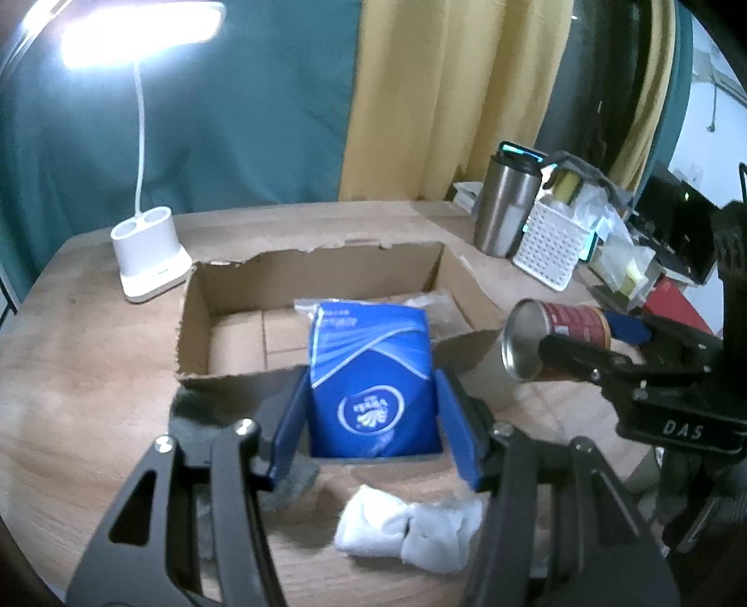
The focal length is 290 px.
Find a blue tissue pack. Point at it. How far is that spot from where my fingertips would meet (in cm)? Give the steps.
Where the fingertips would meet: at (372, 378), depth ~ 13.1 cm
Blue tissue pack: at (369, 353), depth ~ 11.6 cm
Ahead = object depth - fingertip depth = 11.6 - 13.1 = -1.5 cm
Right of the fingertips ~ -0.1 cm
Down from the fingertips ~ -1.4 cm
Distance = sqrt(ahead**2 + right**2 + down**2) = sqrt((-1.5)**2 + (-0.1)**2 + (-1.4)**2) = 2.1 cm
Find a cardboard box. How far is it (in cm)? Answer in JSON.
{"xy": [239, 325], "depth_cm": 25.8}
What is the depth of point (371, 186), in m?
0.510
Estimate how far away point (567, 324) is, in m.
0.145
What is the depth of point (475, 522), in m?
0.131
